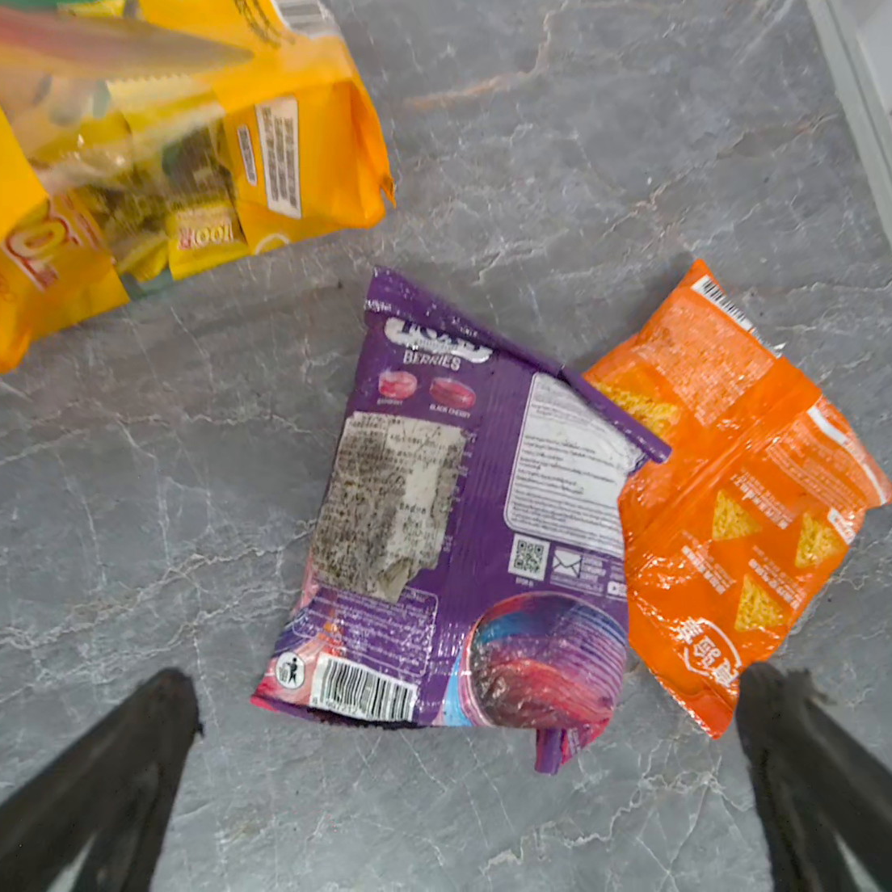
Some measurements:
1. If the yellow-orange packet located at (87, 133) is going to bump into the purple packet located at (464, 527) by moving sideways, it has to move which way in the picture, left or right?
Right
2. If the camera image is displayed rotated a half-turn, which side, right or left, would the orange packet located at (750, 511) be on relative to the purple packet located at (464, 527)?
Left
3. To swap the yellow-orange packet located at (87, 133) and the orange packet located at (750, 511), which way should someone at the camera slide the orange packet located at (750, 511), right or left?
Left
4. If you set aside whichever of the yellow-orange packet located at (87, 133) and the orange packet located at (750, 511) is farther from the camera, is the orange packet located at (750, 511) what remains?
No
